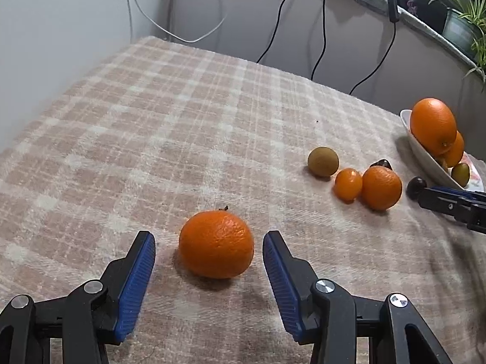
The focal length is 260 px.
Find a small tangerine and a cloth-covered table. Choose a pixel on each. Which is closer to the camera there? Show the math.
Small tangerine: at (216, 244), depth ~ 11.3 cm
Cloth-covered table: at (129, 125), depth ~ 20.7 cm
Compare the depths: 11.3 < 20.7
Answer: small tangerine
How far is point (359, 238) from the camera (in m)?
0.164
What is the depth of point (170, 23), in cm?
50.4
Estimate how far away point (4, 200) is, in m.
0.131
